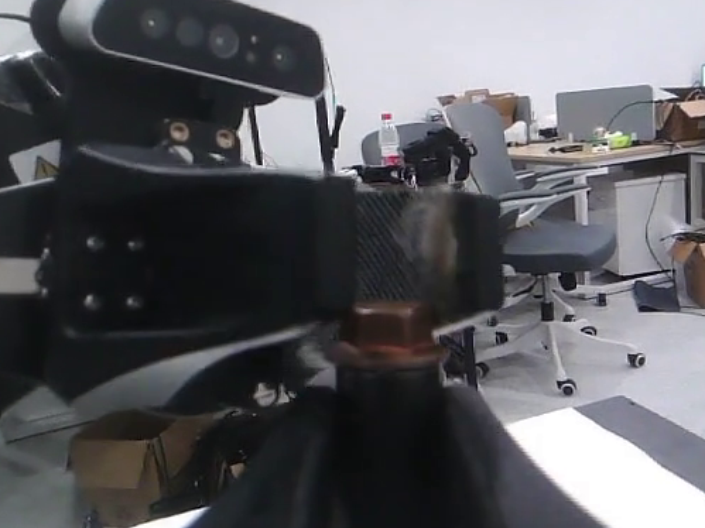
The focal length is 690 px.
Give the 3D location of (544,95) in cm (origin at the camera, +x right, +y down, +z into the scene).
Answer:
(128.6, -113.0, 455.6)

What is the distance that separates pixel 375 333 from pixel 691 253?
3307 mm

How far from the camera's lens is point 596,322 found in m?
3.032

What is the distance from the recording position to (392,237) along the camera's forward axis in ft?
0.367

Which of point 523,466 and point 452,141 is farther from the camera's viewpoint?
point 452,141

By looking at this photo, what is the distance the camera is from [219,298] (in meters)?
0.130

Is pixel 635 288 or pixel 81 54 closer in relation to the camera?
pixel 81 54

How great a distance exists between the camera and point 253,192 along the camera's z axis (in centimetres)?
12.1

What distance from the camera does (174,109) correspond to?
0.661ft

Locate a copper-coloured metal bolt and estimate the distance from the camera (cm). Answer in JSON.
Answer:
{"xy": [386, 328], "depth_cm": 10.6}

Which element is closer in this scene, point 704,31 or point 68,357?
point 68,357

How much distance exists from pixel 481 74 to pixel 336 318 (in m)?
4.556

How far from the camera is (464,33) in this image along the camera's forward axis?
14.190 feet

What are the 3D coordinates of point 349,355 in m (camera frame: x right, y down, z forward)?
(0.000, 0.014, 0.107)

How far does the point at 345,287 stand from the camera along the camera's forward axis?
0.106m

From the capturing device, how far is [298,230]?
0.366 ft

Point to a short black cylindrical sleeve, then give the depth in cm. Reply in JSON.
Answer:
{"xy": [386, 492], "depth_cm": 10.5}

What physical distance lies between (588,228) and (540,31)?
7.424ft

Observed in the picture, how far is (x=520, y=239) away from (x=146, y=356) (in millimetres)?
2593
